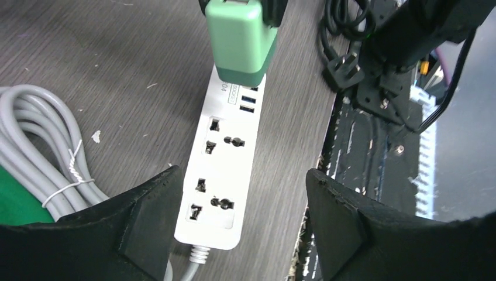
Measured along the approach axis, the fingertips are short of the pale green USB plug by 29 mm.
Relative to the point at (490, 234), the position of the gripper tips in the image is higher.
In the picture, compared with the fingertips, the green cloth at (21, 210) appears lower.
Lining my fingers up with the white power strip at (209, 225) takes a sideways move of 25 mm to the left.
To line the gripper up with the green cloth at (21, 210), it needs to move 139 mm to the left.
